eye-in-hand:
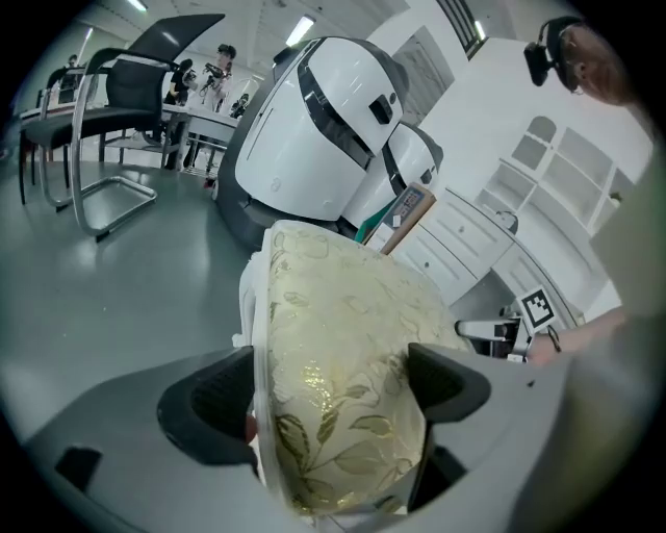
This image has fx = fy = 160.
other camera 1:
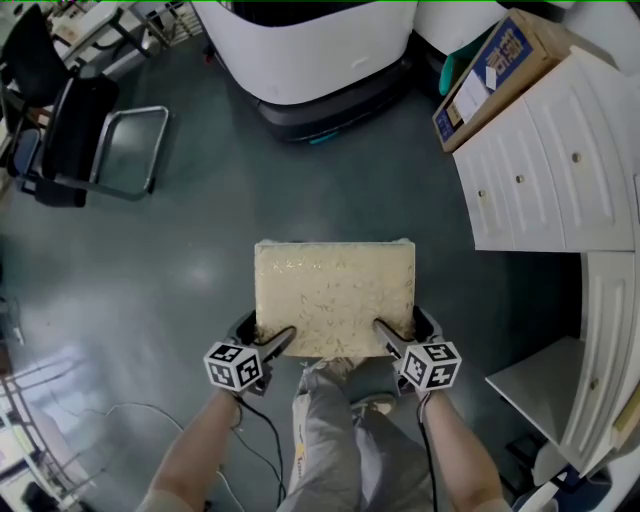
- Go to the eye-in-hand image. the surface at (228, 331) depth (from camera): 38 centimetres
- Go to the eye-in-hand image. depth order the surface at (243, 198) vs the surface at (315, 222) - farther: the surface at (315, 222)
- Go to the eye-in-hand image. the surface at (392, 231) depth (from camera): 82 centimetres
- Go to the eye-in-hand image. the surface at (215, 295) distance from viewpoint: 44 centimetres
